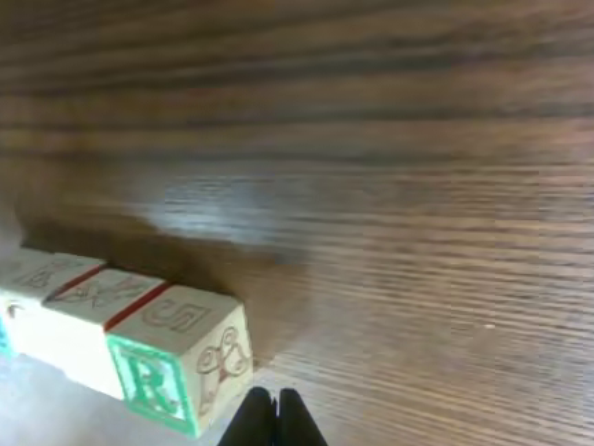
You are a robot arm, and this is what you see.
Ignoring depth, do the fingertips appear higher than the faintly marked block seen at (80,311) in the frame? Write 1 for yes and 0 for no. 0
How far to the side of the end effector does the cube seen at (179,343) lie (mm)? 25 mm to the left
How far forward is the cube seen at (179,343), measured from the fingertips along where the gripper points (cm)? Around 2.7 cm
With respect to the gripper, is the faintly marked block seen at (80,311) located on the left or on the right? Left
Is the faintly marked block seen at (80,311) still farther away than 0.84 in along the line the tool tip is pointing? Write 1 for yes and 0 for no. 1
